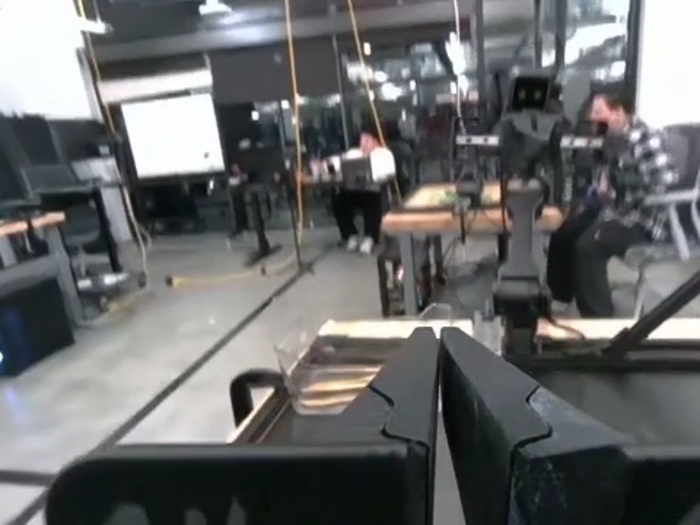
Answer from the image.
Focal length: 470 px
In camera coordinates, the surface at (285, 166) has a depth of 475 centimetres.
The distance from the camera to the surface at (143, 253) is 564 centimetres.
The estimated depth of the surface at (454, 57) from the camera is 455 centimetres.
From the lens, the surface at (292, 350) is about 80 centimetres away.
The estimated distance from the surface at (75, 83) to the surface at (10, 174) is 135 centimetres.
